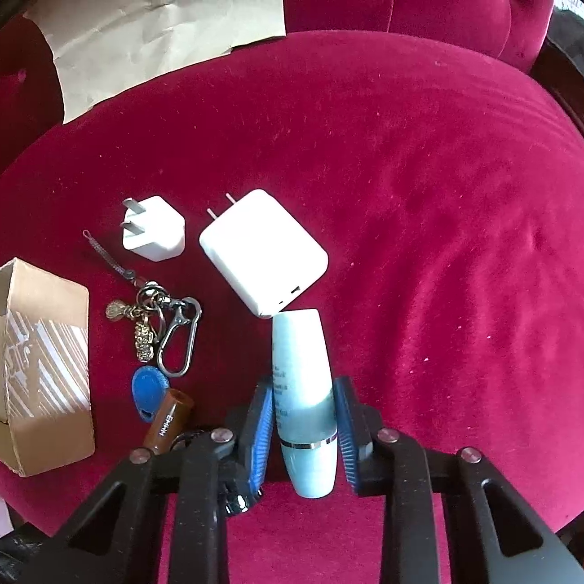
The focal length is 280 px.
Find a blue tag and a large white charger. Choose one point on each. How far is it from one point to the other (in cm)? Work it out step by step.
Blue tag: pixel (148, 391), depth ≈ 13.3 cm
Large white charger: pixel (263, 251), depth ≈ 11.8 cm
Difference in the image plane ≈ 10.0 cm
Depth difference = 13.3 - 11.8 = 1.5 cm
Straight-line distance = √(difference in the image plane² + depth difference²) = √(10.0² + 1.5²) = 10.1 cm
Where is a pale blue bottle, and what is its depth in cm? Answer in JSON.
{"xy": [304, 391], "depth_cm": 10.4}
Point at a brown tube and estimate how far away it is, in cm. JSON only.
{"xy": [169, 422], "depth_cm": 11.9}
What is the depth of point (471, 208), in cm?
14.4
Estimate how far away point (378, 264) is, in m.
0.141
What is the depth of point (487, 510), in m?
0.042
